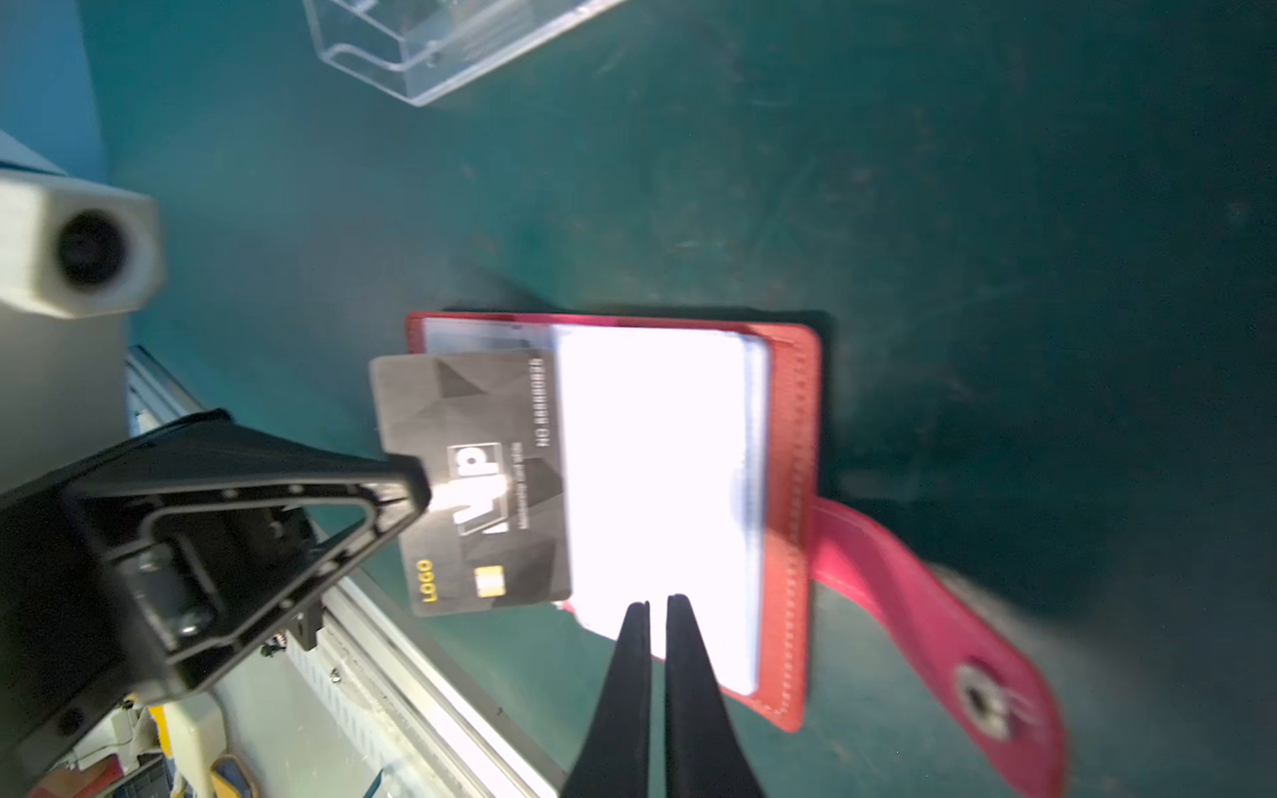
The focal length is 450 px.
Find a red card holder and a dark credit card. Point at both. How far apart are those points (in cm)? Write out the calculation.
Red card holder: pixel (795, 344), depth: about 10.8 cm
Dark credit card: pixel (467, 411), depth: about 13.8 cm
Offset across the image: about 9.2 cm
Depth offset = 13.8 - 10.8 = 3.0 cm
Straight-line distance = sqrt(offset across the image^2 + depth offset^2) = sqrt(9.2^2 + 3.0^2) = 9.7 cm
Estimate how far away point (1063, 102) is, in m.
0.080
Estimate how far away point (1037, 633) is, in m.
0.095
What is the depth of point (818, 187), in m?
0.103
